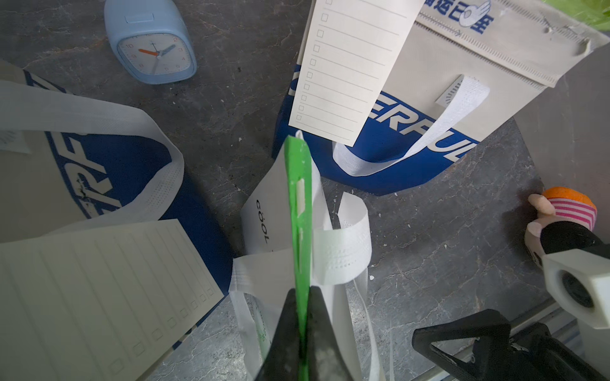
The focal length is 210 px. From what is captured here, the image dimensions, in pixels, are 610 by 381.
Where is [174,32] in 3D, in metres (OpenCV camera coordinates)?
(-0.169, -0.182, 0.277)

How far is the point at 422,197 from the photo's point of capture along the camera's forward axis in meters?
0.405

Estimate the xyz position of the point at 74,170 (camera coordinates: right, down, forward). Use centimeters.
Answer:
(-15.0, -0.7, 13.9)

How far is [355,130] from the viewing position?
0.209 metres

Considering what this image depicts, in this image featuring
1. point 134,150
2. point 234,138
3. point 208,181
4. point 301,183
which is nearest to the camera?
point 301,183

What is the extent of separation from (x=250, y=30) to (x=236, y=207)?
0.309 meters

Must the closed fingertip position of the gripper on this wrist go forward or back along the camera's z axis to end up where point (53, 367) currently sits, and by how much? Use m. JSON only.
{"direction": "back", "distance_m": 0.018}

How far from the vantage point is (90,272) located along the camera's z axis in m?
0.106

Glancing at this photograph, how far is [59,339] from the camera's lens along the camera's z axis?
0.271 ft

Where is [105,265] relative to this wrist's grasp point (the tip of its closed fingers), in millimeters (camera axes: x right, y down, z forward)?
(-106, -9, 19)

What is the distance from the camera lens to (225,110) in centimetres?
35.4

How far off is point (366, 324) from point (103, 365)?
0.334 metres

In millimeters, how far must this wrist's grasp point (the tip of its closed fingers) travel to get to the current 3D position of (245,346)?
263

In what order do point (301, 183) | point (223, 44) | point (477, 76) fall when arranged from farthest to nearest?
point (223, 44)
point (477, 76)
point (301, 183)

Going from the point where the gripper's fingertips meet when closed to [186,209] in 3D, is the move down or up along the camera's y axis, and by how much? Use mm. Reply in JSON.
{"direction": "up", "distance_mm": 27}

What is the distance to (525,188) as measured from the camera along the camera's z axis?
46.8 cm

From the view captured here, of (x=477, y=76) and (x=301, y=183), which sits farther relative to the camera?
(x=477, y=76)

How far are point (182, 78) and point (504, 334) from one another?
485mm

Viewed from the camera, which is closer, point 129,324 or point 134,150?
point 129,324

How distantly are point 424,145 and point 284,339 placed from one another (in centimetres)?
20.9

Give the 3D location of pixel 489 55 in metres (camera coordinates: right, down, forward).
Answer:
(0.134, -0.086, 0.154)

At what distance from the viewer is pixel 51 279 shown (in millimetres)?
93

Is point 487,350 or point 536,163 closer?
point 487,350

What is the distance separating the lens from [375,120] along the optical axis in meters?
0.226

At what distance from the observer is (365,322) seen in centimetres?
33.4

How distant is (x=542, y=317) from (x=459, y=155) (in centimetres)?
43.1
